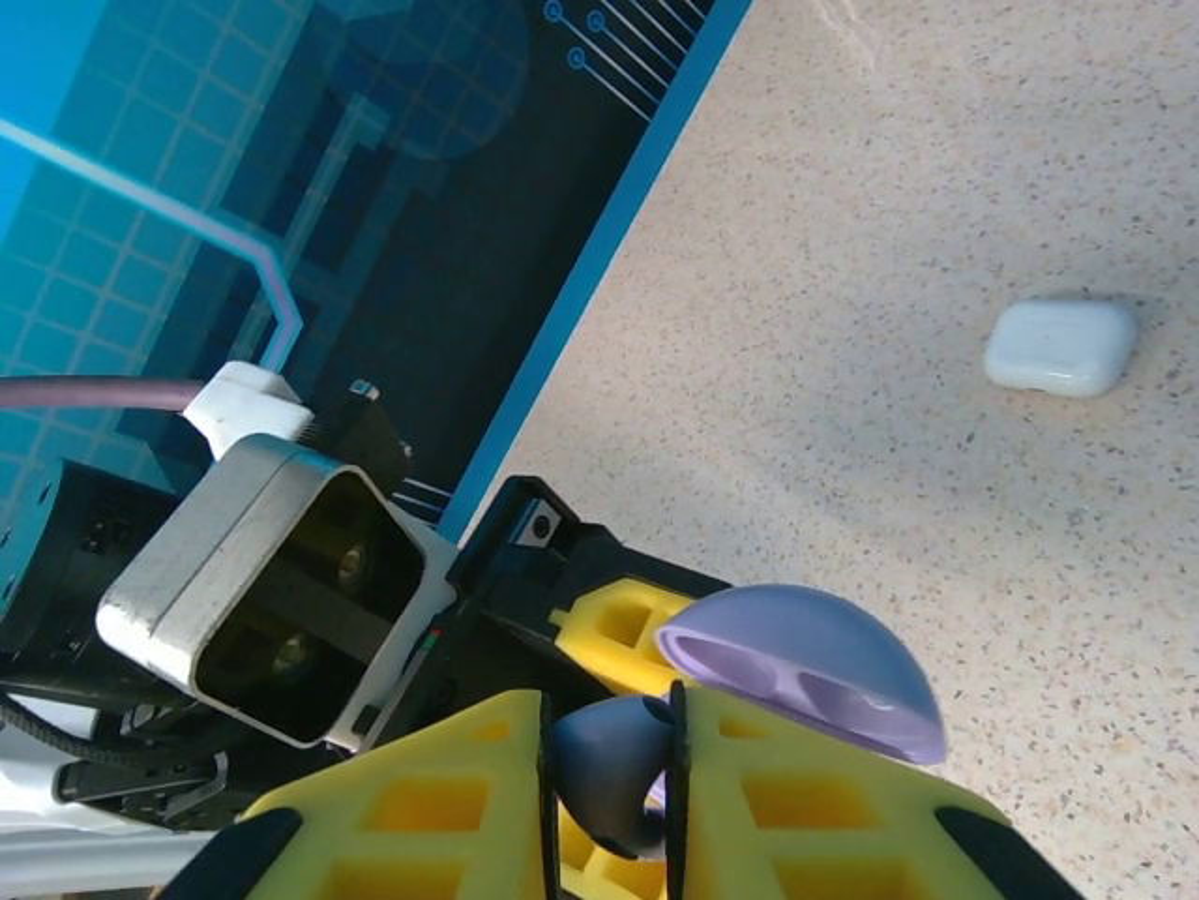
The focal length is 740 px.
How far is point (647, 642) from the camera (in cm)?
14.6
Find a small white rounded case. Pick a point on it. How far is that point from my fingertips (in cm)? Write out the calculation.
Where the fingertips would meet: pixel (613, 730), depth ~ 9.3 cm
Small white rounded case: pixel (1061, 347), depth ~ 32.9 cm
Forward = object depth - fingertip depth = 32.9 - 9.3 = 23.6 cm
Right of the fingertips ~ 20.6 cm
Down from the fingertips ~ -8.4 cm
Total distance = sqrt(forward**2 + right**2 + down**2) = sqrt(23.6**2 + 20.6**2 + (-8.4)**2) = 32.4 cm
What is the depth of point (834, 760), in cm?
7.0
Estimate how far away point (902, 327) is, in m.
0.420
